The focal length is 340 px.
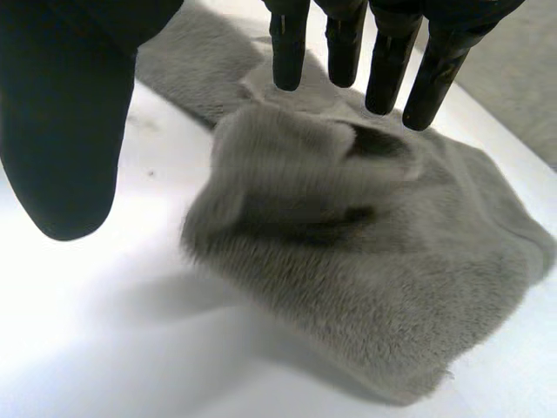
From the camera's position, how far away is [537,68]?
60.0 centimetres

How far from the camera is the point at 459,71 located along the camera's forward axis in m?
0.704

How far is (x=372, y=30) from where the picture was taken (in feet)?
2.388

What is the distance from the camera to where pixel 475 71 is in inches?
26.80

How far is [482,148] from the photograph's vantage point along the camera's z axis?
22.10 inches

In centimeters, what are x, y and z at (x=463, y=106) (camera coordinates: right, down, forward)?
(35.6, -18.8, 64.5)

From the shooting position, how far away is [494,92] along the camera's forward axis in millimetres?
658

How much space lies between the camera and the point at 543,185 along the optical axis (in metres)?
0.547

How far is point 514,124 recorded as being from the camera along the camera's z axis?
63.8cm

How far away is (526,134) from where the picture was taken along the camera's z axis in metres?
0.625
